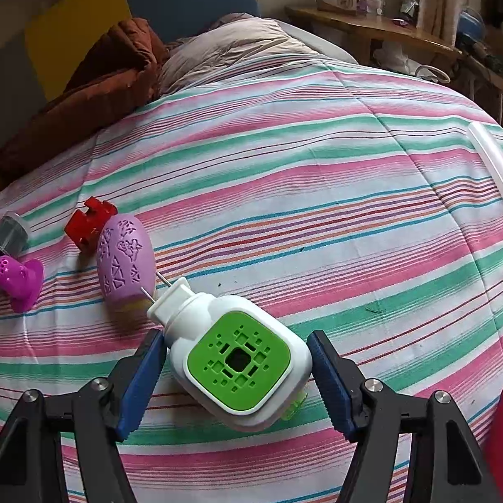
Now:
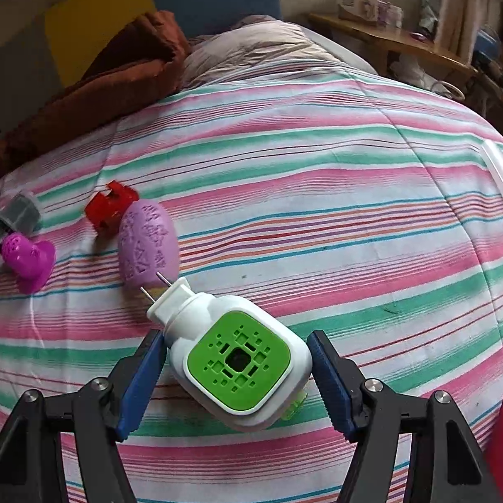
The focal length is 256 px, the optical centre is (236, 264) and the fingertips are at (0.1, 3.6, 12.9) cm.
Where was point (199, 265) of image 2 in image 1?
[176, 276]
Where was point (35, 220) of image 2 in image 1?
[23, 240]
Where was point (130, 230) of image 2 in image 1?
[107, 247]
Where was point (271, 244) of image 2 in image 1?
[247, 249]
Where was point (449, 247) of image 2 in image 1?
[436, 238]
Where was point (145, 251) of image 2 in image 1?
[121, 267]
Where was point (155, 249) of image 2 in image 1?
[130, 264]
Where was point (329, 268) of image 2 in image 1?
[307, 270]
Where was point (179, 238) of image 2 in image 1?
[156, 250]
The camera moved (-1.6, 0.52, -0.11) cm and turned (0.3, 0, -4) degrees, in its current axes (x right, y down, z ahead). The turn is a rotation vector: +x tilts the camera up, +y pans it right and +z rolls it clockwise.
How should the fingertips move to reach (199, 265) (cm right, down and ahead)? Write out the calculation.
Match in image 1: (176, 276)
Lens distortion: small
Corrected for the turn = (176, 276) rotated by (-0.3, 0, 4) degrees = (175, 273)
Shift in x = 175 - 199 = -24 px
Pixels from centre = 175 - 236 = -61 px
Depth = (focal length × move right - pixels from centre × move ahead) / shift = (256 × (-1.6) - (-61) × (-0.11)) / (-24) = (-409.6 - 6.71) / (-24) = -416.31 / (-24) = 17.3 cm
Right of the camera = (x - centre x) × depth / focal length = (199 - 236) × 17.3 / 256 = -2.5 cm
Down from the camera = (y - centre y) × depth / focal length = (265 - 264) × 17.3 / 256 = 0.1 cm
Offset = (right, down, depth) - fingertips = (-2.5, 0.1, 17.3) - (0.1, 3.6, 12.9) = (-2.6, -3.5, 4.4) cm
Would closing now pinch that exact spot? no
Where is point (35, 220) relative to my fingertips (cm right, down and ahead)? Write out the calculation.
Match in image 1: (23, 240)
Lens distortion: too large to triangulate
Depth by eye ≈ 20.3 cm
Right of the camera ≈ -21.0 cm
Down from the camera ≈ -4.6 cm
Offset = (right, down, depth) - fingertips = (-21.0, -4.6, 20.3) - (0.1, 3.6, 12.9) = (-21.1, -8.2, 7.4) cm
Would closing now pinch that exact spot? no
